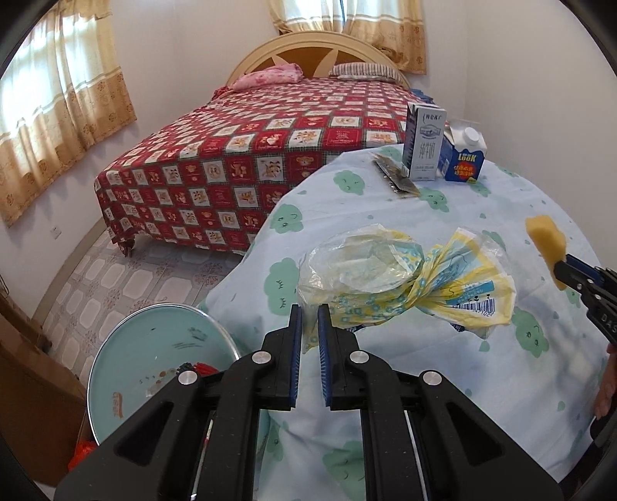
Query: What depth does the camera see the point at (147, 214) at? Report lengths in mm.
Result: 899 mm, roughly.
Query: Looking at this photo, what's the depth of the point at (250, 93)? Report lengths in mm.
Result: The depth is 1522 mm.
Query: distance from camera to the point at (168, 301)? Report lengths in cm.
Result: 97.4 cm.
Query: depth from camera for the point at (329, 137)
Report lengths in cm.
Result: It's about 54.7 cm away.
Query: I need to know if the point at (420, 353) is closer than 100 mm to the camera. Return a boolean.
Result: false
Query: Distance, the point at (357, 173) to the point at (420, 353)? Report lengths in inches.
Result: ~11.4 in
